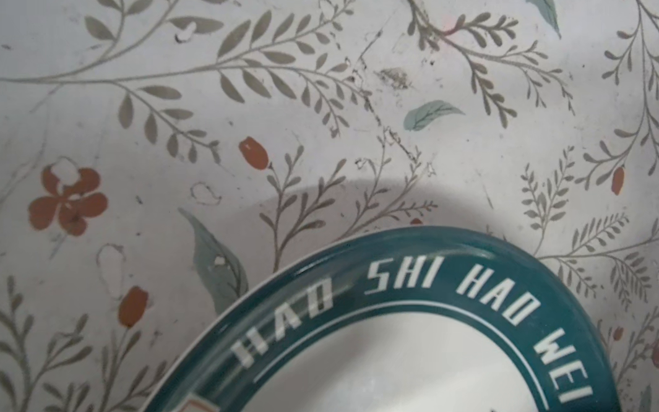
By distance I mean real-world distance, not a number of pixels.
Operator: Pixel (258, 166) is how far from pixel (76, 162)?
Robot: 4.6 centimeters
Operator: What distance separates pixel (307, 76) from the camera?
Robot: 12.2 centimeters
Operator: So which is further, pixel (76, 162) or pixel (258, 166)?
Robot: Pixel (258, 166)
